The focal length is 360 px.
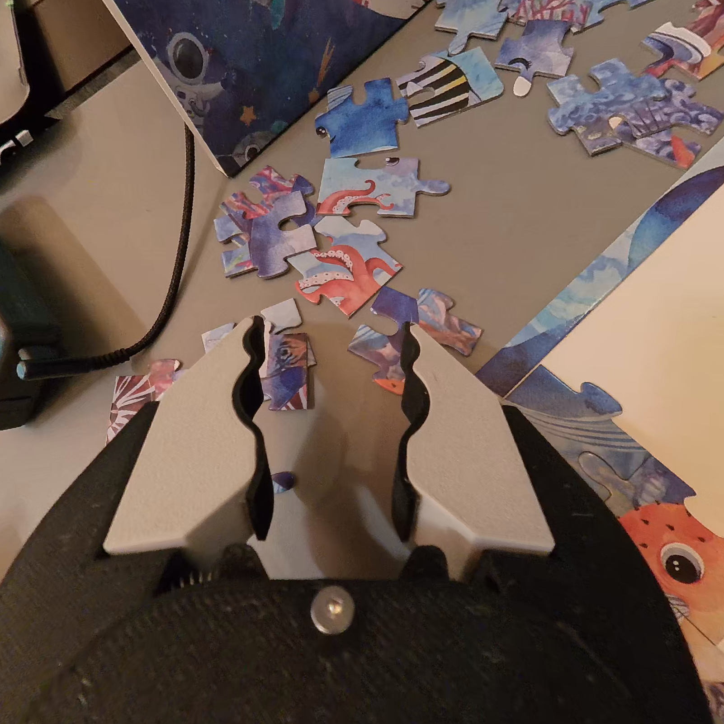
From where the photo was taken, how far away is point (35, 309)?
0.144 meters

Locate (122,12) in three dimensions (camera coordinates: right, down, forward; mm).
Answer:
(-84, -122, 122)

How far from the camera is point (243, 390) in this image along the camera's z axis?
3.80 inches

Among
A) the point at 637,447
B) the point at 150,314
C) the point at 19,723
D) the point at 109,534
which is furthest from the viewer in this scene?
the point at 150,314

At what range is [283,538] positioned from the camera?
0.462 feet

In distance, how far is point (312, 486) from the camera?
145 mm

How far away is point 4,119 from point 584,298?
12.00 inches

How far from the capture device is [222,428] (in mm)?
83

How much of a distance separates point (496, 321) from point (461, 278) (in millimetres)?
25

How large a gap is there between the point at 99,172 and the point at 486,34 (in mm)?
223

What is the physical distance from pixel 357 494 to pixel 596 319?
118 millimetres

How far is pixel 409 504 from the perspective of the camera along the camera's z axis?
0.073 metres

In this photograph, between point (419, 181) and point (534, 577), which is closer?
point (534, 577)

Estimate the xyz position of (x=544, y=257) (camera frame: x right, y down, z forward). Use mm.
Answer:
(77, -45, 161)

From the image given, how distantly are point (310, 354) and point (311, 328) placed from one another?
12 millimetres

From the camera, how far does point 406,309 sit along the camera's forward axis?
0.527 ft

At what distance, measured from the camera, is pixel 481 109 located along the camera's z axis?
186 mm

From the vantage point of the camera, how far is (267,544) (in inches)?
5.55

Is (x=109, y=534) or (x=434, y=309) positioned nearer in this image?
(x=109, y=534)

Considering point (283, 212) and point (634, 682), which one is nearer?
point (634, 682)

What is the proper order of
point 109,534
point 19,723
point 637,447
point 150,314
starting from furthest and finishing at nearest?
point 150,314 > point 637,447 > point 109,534 > point 19,723

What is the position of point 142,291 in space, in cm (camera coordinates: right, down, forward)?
(-11.1, -3.5, 17.6)

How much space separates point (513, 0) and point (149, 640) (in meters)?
0.294
